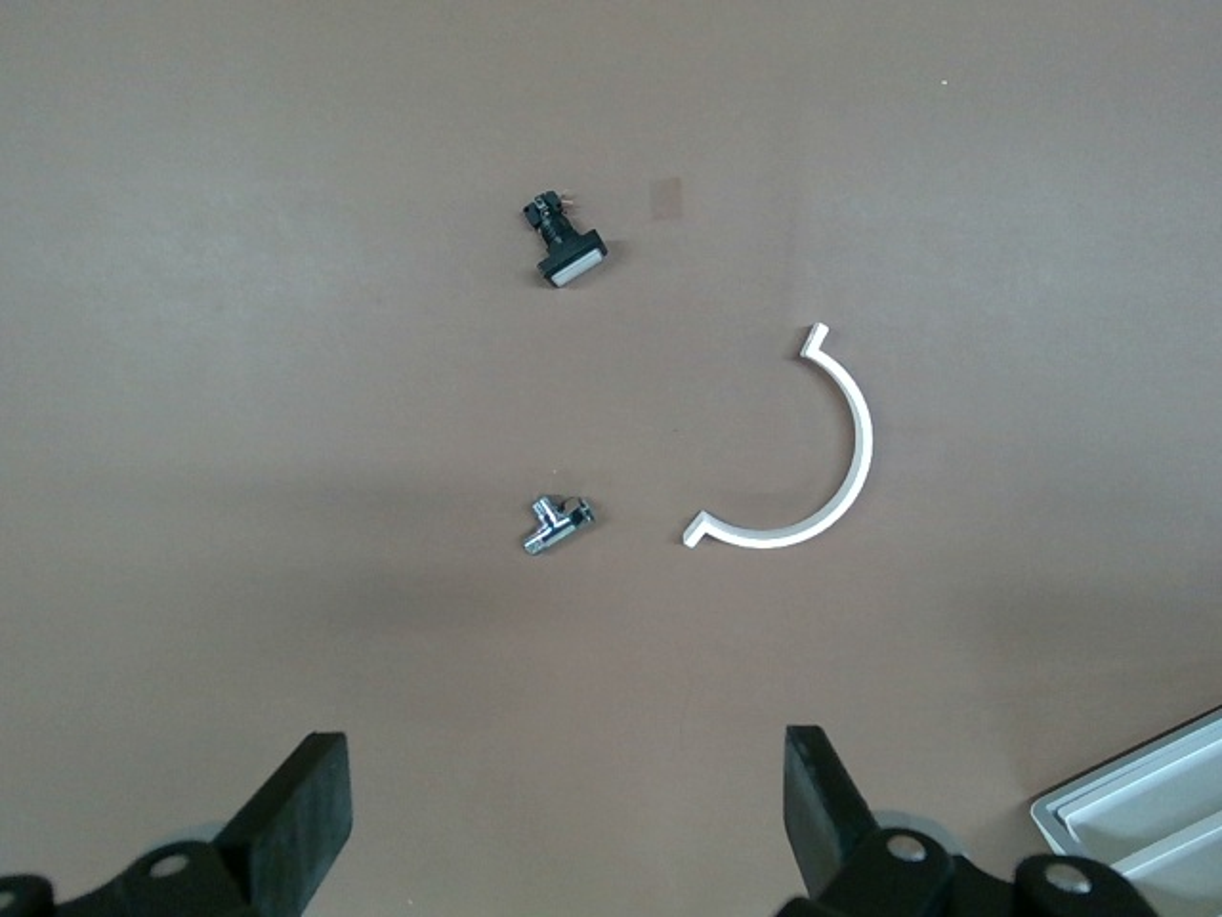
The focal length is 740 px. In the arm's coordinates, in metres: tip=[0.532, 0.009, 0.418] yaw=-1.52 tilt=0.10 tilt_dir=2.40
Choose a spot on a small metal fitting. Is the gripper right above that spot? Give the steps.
Small metal fitting: pixel (554, 522)
Going straight down, the gripper lands at: (641, 461)
Gap right in the image ≈ -0.067 m
Gap up in the image ≈ -0.044 m
Image right, in the arm's axes = (cos(yaw), sin(yaw)) = (cos(-1.52), sin(-1.52)) = (0.051, -0.999)
Image up, in the arm's axes = (-sin(yaw), cos(yaw)) = (0.999, 0.051)
Move = gap right × image right + gap up × image up = -0.067 × (0.051, -0.999) + (-0.044) × (0.999, 0.051) = (-0.047, 0.065) m
Target = tip + move = (0.532, 0.009) + (-0.047, 0.065) = (0.485, 0.074) m
Distance to move = √((-0.047)² + 0.065²) = 0.080 m
Lined up (within 0.02 m)? 0.080 ≥ 0.02, so no
